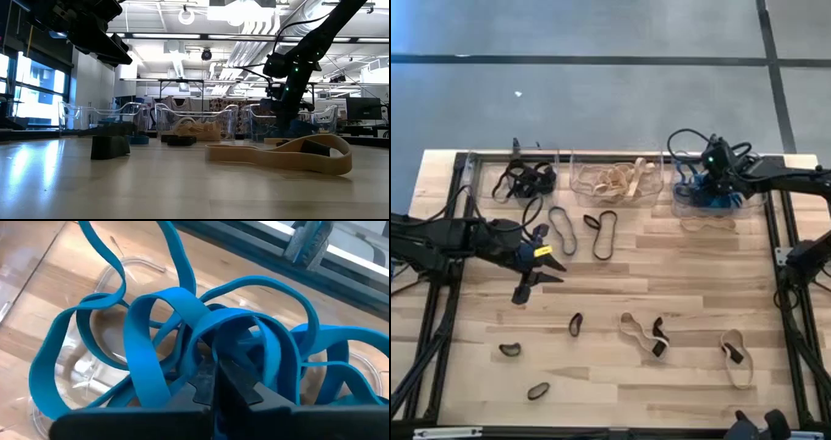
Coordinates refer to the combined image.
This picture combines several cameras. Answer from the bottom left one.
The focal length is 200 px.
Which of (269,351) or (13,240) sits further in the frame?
(13,240)

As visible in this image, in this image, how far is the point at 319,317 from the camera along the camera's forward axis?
15.1 cm

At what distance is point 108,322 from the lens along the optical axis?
0.15 m

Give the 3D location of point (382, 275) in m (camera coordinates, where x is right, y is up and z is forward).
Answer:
(0.132, 0.039, 0.136)

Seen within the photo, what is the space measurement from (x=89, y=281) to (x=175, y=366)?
9.4cm

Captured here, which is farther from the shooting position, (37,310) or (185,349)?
(37,310)

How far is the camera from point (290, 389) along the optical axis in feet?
0.34

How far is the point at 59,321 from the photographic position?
0.12 metres

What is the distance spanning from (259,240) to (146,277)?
89 mm

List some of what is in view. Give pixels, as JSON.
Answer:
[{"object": "blue bands", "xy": [159, 336]}]

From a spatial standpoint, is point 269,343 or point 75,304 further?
point 75,304

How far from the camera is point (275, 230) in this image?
0.14 meters

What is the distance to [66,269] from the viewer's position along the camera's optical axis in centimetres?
15.4

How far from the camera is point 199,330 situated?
0.09m

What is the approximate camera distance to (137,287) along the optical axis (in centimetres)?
15.2

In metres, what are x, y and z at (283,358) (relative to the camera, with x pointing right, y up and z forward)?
(0.047, -0.015, 0.105)

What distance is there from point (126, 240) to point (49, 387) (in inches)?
4.60

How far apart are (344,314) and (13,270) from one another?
0.834ft
